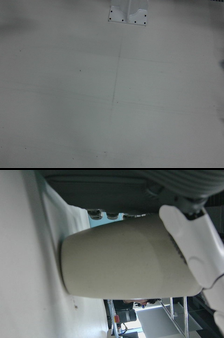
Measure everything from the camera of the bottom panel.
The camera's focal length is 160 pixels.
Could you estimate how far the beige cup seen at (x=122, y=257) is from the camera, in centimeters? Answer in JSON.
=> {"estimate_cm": 10.9}
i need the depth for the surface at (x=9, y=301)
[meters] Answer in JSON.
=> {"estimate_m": 0.061}
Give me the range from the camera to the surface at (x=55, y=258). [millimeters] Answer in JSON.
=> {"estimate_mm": 121}
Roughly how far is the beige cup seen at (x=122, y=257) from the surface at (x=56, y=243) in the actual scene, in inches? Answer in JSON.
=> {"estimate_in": 2.2}
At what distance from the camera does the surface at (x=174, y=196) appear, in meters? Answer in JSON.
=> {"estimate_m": 0.073}
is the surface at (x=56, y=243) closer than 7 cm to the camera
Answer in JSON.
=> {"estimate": false}
